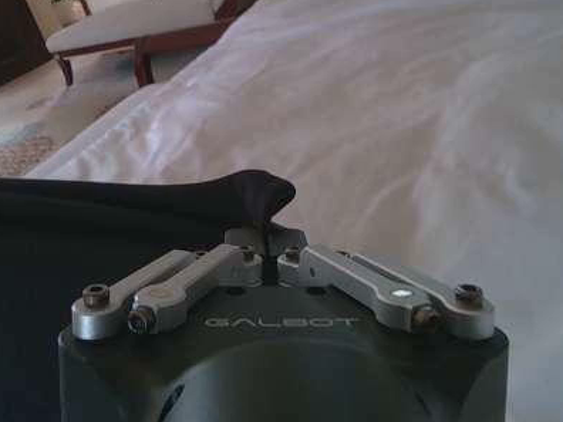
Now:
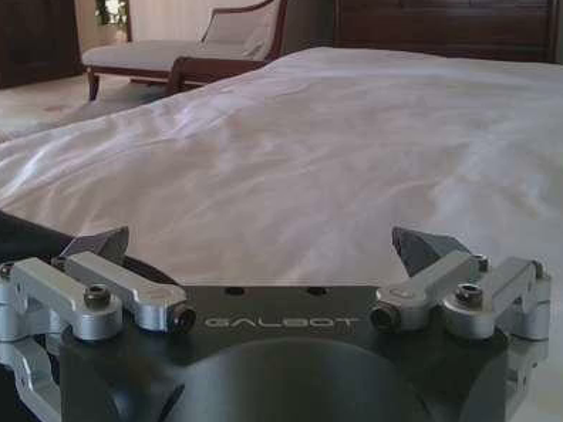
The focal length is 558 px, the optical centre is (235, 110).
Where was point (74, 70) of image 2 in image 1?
[44, 56]
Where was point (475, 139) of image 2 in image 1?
[444, 105]
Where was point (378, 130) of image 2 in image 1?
[347, 111]
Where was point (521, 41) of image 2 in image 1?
out of view
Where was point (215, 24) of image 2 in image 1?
out of view
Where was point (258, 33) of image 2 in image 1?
out of view
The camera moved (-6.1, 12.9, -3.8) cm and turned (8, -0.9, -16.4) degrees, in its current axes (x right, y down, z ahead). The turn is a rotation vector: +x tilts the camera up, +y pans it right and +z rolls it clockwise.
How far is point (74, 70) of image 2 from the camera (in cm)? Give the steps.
Match in image 1: (44, 56)
Lens distortion: small
Without the rotation = (44, 56) rotated by (-8, 0.9, 16.4) degrees = (67, 83)
Shift in y = 83 − 70 = 13 px
Pixels from centre = 83 − 110 = -27 px
Depth = (focal length × move down − pixels from centre × move ahead) / shift = (558 × 12.9 − (-27) × (-3.8)) / 13 = (7198.2 − 102.6) / 13 = 7095.6 / 13 = 545.8 cm
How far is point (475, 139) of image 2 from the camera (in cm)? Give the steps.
Match in image 1: (444, 105)
Lens distortion: small
Without the rotation = (444, 105) rotated by (-8, 0.9, 16.4) degrees = (439, 245)
Shift in y = 245 − 139 = 106 px
Pixels from centre = 245 − 110 = 135 px
Depth = (focal length × move down − pixels from centre × move ahead) / shift = (558 × 12.9 − 135 × (-3.8)) / 106 = (7198.2 − (-513)) / 106 = 7711.2 / 106 = 72.7 cm
